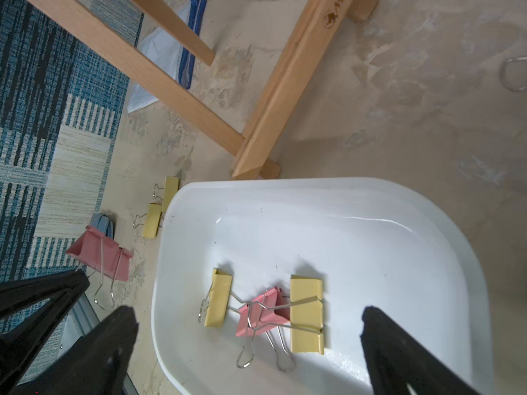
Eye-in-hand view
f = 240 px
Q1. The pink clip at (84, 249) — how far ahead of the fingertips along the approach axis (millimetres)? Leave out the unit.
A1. 86

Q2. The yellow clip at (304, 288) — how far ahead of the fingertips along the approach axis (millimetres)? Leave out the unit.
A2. 77

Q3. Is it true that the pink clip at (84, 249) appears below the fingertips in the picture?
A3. no

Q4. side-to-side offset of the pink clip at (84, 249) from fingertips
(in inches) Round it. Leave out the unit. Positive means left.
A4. +5

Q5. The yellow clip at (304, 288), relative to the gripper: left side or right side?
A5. right

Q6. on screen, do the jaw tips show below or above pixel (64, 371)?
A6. above

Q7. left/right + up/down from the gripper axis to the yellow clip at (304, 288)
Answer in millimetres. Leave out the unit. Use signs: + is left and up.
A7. [-46, -68]

